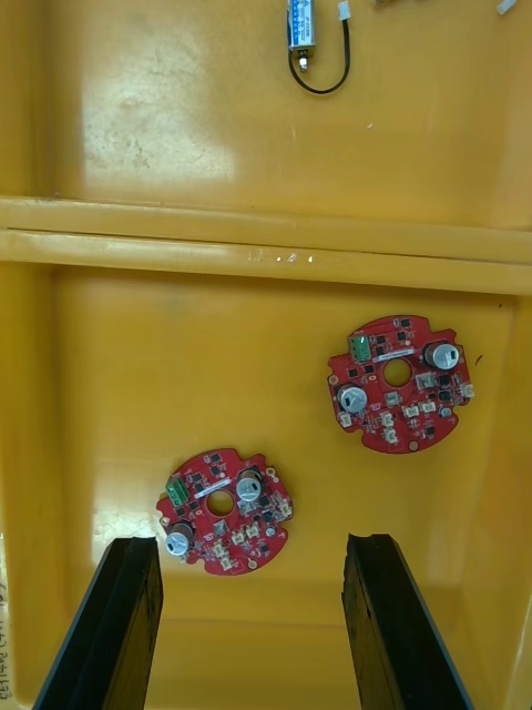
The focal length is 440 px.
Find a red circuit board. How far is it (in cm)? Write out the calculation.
Position in the image: (420, 413)
Endpoints: (333, 401), (466, 368)
Size in pixels = sqrt((466 - 333)**2 + (401 - 368)**2) = 137 px
Real size ~ 9.1 cm
Distance from the camera = focal length * real size / size in pixels = 440 * 9.1 / 137 = 29.2 cm
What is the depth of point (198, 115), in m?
0.26
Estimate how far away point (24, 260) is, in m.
0.21
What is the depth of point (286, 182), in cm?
26.7
